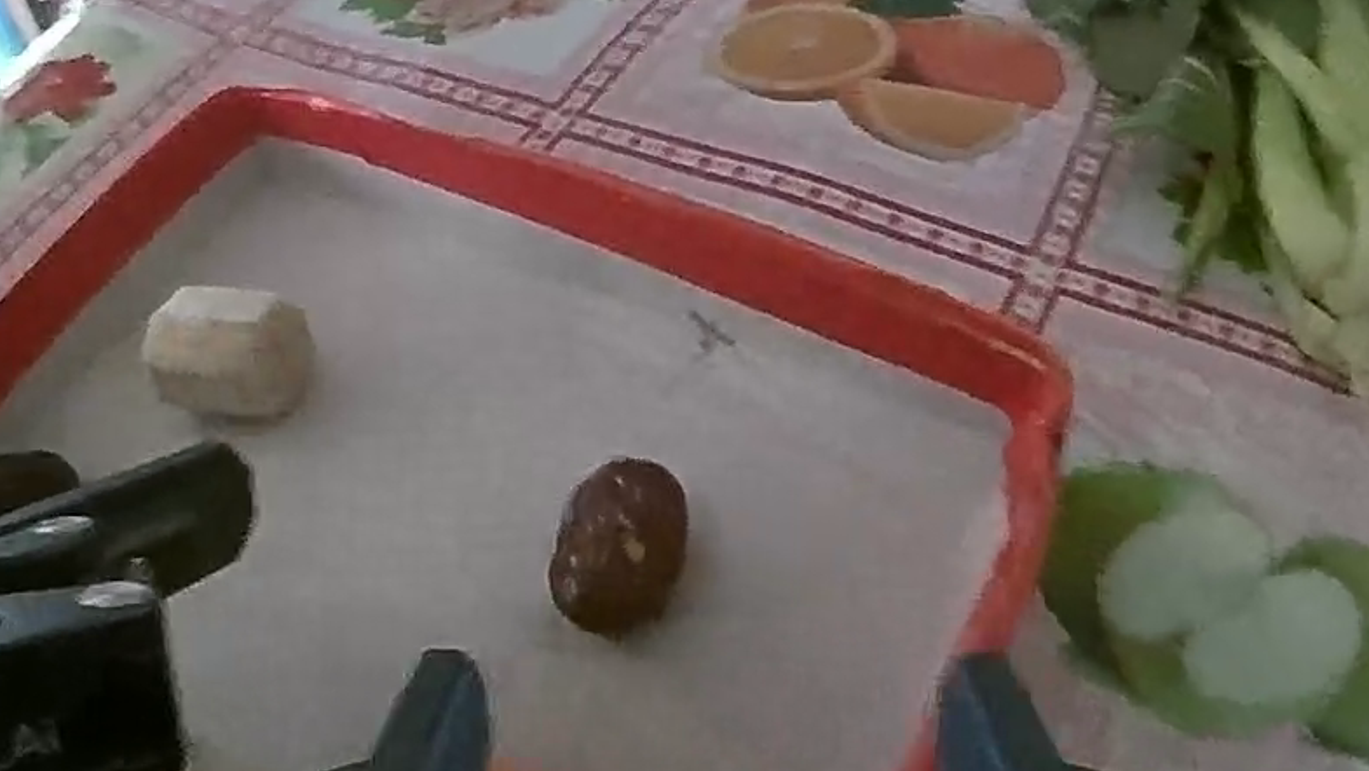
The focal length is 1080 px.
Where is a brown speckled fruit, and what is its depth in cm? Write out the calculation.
Position in the image: (619, 546)
Edges: (599, 634), (643, 460)
Apparent size = sqrt((643 - 599)^2 + (634 - 460)^2) = 179 px
Real size: about 2.9 cm
Depth = focal length * real size / apparent size = 1080 * 2.9 / 179 = 17.5 cm
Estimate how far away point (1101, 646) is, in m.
0.163
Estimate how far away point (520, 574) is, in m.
0.178
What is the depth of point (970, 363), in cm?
17.2
